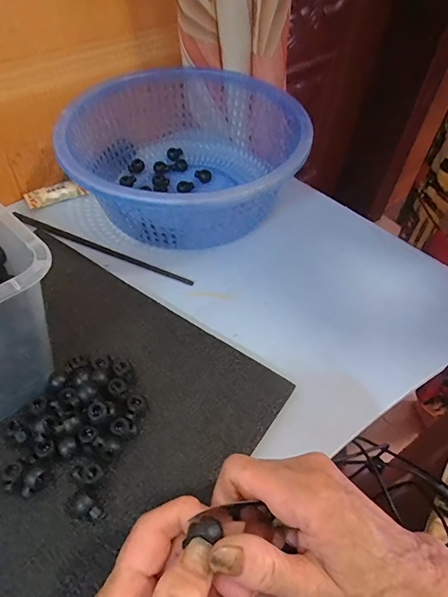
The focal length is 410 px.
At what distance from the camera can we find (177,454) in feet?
1.045

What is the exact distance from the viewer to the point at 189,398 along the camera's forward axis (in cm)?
34.8

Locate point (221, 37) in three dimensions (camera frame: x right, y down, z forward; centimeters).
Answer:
(-0.3, -33.9, 52.9)

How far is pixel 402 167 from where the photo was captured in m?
1.603

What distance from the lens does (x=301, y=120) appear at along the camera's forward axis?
0.464 metres

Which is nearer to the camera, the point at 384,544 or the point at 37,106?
the point at 384,544

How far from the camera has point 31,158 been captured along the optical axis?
1.665 ft

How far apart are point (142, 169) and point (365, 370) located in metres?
0.397

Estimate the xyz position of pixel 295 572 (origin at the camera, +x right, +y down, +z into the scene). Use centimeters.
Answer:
(3.4, 13.1, 19.4)

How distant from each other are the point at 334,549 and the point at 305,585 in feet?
0.070

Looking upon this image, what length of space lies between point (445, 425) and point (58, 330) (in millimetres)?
887

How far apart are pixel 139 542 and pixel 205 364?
0.582ft

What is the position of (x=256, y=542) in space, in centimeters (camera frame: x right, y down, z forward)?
(1.6, 11.8, 19.7)

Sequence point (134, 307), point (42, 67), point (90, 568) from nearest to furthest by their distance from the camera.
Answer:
point (90, 568) → point (134, 307) → point (42, 67)

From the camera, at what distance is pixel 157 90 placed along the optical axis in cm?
54.7

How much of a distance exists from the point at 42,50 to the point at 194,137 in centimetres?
22.0

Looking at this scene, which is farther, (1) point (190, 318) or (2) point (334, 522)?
(1) point (190, 318)

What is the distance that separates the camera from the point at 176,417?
0.338 metres

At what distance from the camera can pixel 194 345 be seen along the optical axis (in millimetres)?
383

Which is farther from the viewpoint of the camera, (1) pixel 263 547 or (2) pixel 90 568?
(2) pixel 90 568

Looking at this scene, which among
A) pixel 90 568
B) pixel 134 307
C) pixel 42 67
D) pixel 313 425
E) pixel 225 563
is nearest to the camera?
pixel 225 563

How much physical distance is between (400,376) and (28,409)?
0.328 m

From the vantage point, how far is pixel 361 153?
169.7cm
